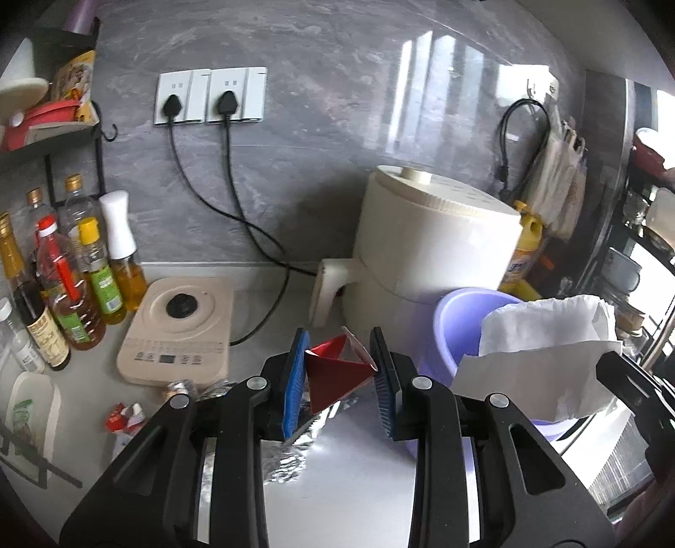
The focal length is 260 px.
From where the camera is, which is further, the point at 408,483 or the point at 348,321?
the point at 348,321

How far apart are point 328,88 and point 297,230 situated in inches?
9.78

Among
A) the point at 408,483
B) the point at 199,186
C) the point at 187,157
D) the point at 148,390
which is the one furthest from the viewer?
the point at 199,186

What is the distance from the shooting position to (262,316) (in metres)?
0.416

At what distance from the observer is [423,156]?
0.421 meters

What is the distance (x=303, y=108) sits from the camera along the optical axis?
0.337 metres

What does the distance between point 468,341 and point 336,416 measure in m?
0.193

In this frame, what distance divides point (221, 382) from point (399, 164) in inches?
17.17

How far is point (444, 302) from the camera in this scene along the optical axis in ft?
0.787

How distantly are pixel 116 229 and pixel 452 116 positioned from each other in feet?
1.985

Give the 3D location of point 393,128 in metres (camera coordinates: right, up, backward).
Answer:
(0.096, 0.239, -0.384)

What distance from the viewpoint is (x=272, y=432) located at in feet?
0.215

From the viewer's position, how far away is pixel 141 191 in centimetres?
33.3

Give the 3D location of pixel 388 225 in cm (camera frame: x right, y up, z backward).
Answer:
(5.8, 5.1, -28.3)

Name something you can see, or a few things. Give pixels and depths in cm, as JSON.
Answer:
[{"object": "beige induction cooker", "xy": [182, 329], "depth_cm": 32.4}, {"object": "white air fryer", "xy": [426, 249], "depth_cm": 25.3}, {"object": "red folded wrapper", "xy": [335, 372], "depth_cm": 10.3}, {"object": "purple bucket", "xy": [459, 320], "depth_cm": 27.3}]

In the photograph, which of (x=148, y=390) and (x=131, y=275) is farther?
(x=131, y=275)

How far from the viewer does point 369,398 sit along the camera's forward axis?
12.28 inches

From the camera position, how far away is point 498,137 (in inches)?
16.58
